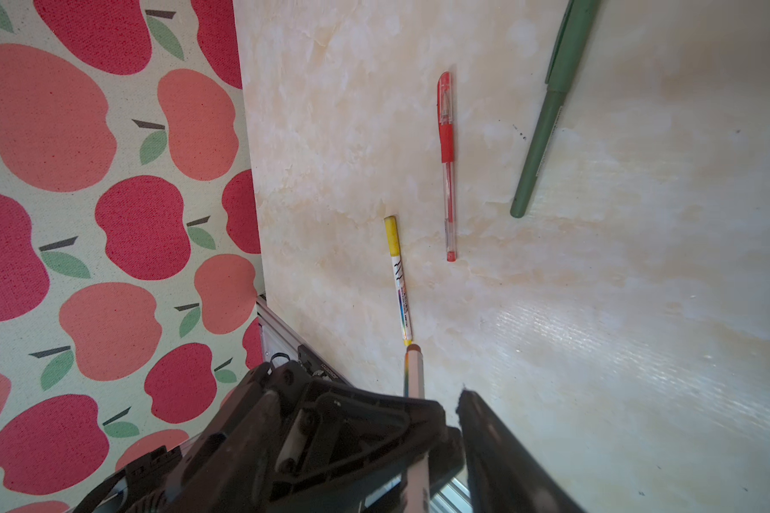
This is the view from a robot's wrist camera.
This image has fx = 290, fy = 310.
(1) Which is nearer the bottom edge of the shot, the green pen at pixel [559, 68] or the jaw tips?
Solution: The jaw tips are nearer the bottom of the shot than the green pen at pixel [559, 68].
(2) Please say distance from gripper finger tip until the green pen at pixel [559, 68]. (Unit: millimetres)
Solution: The fingertips are 215 millimetres from the green pen at pixel [559, 68].
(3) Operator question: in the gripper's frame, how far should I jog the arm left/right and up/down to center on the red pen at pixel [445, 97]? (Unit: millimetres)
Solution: Aligning the claw with the red pen at pixel [445, 97] in the gripper's own frame takes 65 millimetres to the right and 86 millimetres up.
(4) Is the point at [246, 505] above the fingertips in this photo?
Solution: No.
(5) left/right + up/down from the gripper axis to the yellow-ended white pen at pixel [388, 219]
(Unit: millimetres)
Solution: In the gripper frame, pointing the fingers straight at the yellow-ended white pen at pixel [388, 219] calls for a shift of 22 millimetres to the right and 27 millimetres down.
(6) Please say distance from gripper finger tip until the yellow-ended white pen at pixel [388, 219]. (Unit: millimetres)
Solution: The fingertips are 234 millimetres from the yellow-ended white pen at pixel [388, 219].
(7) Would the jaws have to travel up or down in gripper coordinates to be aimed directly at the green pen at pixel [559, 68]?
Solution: In the gripper frame, the vertical direction toward the green pen at pixel [559, 68] is up.
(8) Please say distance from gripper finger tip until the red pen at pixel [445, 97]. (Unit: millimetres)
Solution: The fingertips are 234 millimetres from the red pen at pixel [445, 97].
